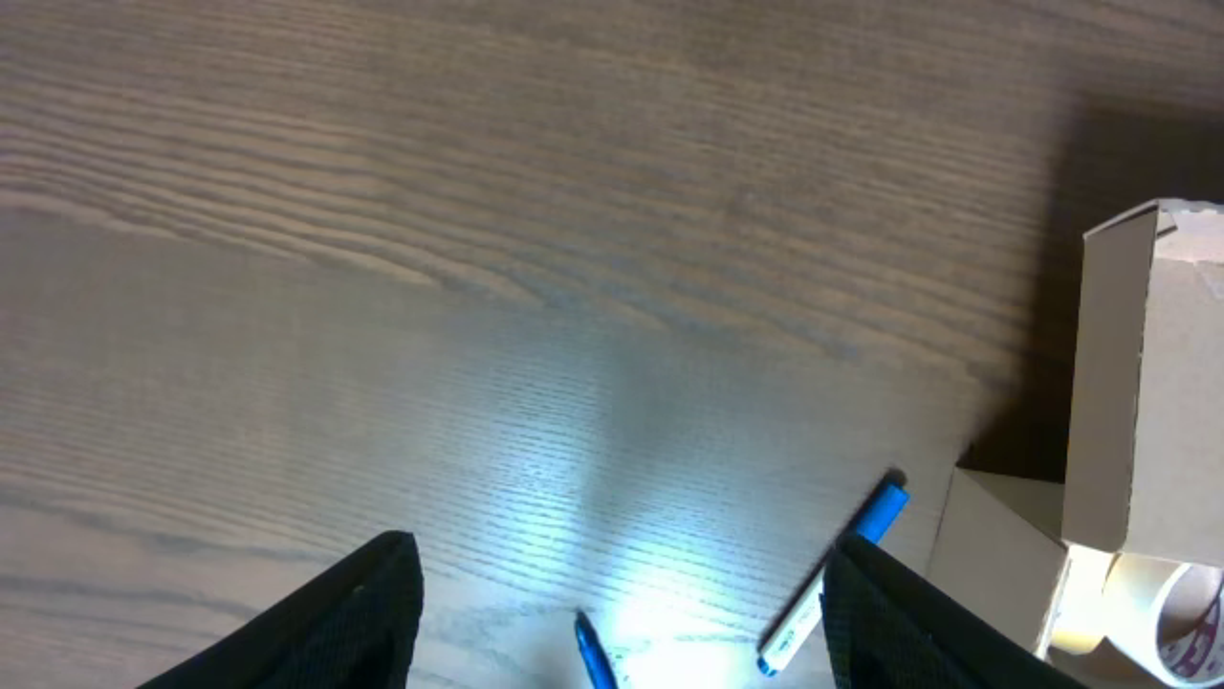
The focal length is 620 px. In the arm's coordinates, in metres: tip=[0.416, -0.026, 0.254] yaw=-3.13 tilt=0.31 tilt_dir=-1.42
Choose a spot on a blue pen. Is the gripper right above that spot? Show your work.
Blue pen: pixel (588, 644)
Where the gripper would land: (636, 338)
Gap right in the picture ≈ -0.027 m
Gap up in the picture ≈ -0.191 m
Picture right, in the arm's axes = (cos(yaw), sin(yaw)) = (cos(-3.13), sin(-3.13)) = (-1.000, -0.012)
Picture up, in the arm's axes = (-sin(yaw), cos(yaw)) = (0.012, -1.000)
Move = gap right * picture right + gap up * picture up = -0.027 * (-1.000, -0.012) + (-0.191) * (0.012, -1.000) = (0.025, 0.191) m
Goal = tip + move = (0.416, -0.026) + (0.025, 0.191) = (0.441, 0.165) m
Length of the move = sqrt(0.025^2 + 0.191^2) = 0.193 m
Lined up (within 0.02 m)? 0.193 >= 0.02, so no
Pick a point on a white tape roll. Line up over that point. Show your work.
White tape roll: pixel (1133, 615)
Where the gripper would land: (636, 338)
Gap right in the picture ≈ 0.258 m
Gap up in the picture ≈ -0.133 m
Picture right, in the arm's axes = (cos(yaw), sin(yaw)) = (cos(-3.13), sin(-3.13)) = (-1.000, -0.012)
Picture up, in the arm's axes = (-sin(yaw), cos(yaw)) = (0.012, -1.000)
Move = gap right * picture right + gap up * picture up = 0.258 * (-1.000, -0.012) + (-0.133) * (0.012, -1.000) = (-0.260, 0.130) m
Goal = tip + move = (0.416, -0.026) + (-0.260, 0.130) = (0.156, 0.104) m
Length of the move = sqrt((-0.260)^2 + 0.130^2) = 0.291 m
Lined up before moving (within 0.02 m)? 0.291 >= 0.02, so no
